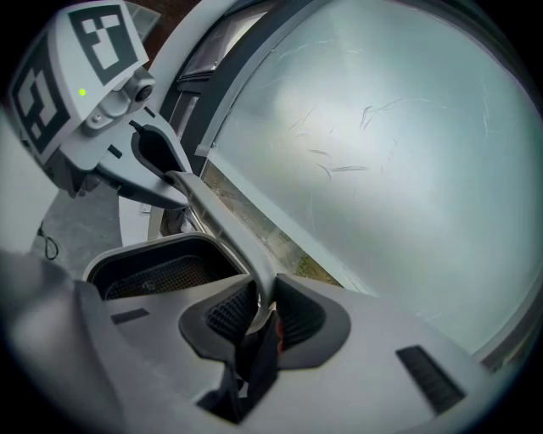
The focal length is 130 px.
please estimate depth for point <372, 131>
Answer in cm.
=> The depth is 21.9 cm.
Does point <187, 221> or point <159, 195> sit farther from the camera?
=> My answer is point <187, 221>.
what depth is the handle at <224, 233> at
Answer in cm.
=> The camera is 9.7 cm from the handle at <224, 233>.
From point <159, 195>, how far is the handle at <224, 233>? Answer in cm.
=> Best guess: 6.9 cm.
what depth is point <357, 237> at
Answer in cm.
=> 26.6 cm from the camera.
Find the distance between point <382, 225> and the camera. Answer in cm.
=> 23.5 cm from the camera.
